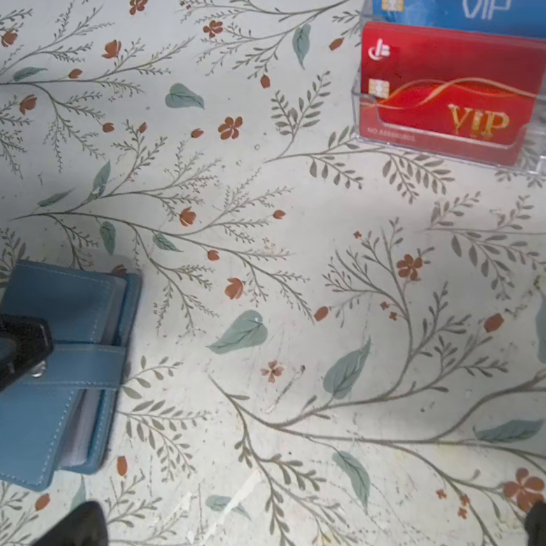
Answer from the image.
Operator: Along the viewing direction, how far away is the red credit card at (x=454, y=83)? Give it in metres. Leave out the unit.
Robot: 0.21
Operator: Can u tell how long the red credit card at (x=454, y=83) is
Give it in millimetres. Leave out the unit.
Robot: 85
